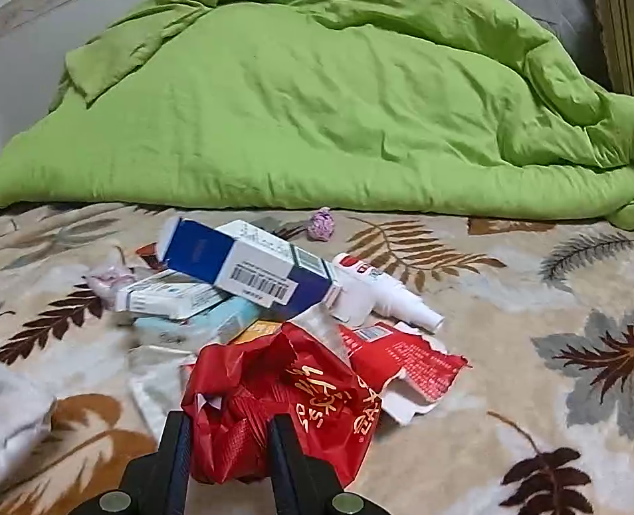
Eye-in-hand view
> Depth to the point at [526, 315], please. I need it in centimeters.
around 30.2 centimeters
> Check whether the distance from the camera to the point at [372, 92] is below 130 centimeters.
yes
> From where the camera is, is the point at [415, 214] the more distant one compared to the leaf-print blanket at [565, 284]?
yes
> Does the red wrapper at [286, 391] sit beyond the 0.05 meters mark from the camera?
yes
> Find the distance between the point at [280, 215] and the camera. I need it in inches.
around 19.6 inches
